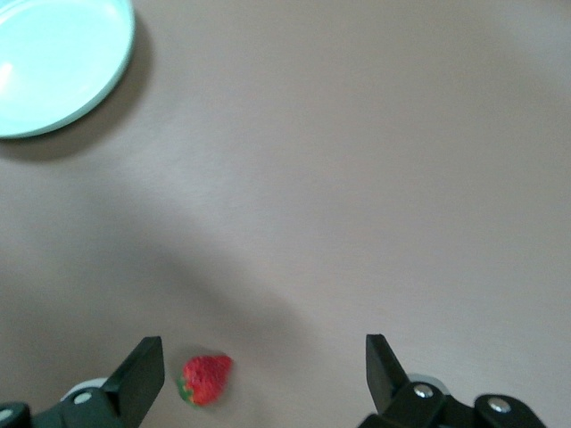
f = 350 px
Q: how far forward along the gripper's pointing direction is the plate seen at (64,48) relative to the finger tips
A: 19 centimeters
Q: Before approaching the strawberry, how far must I move horizontally and vertically to be lined up?
A: 5 centimeters left, 6 centimeters down
Q: How much reach is still needed along the approach axis to get level with the strawberry?
A: 6 centimeters
Q: What planar nudge makes the fingers point straight at the plate?
A: 20 centimeters left, 20 centimeters up
